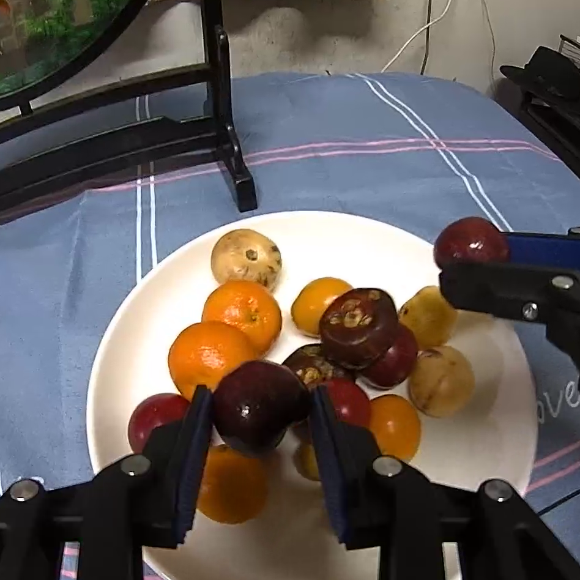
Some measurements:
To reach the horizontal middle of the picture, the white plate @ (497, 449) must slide left.
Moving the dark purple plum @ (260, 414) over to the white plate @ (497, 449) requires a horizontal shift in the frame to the right.
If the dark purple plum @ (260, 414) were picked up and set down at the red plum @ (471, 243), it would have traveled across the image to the right.
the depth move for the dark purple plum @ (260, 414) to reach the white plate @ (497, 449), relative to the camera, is farther
